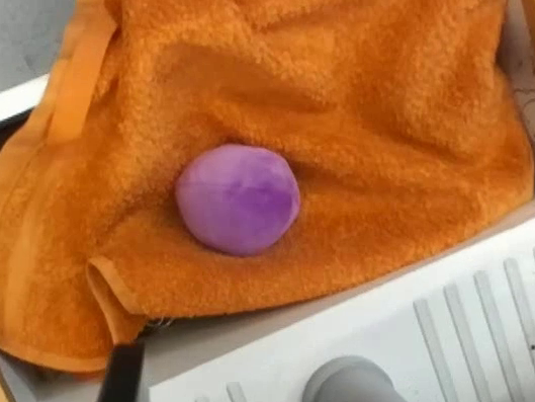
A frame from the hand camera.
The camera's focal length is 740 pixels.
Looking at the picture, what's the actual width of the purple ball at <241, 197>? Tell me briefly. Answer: The purple ball at <241, 197> is approximately 64 mm in width.
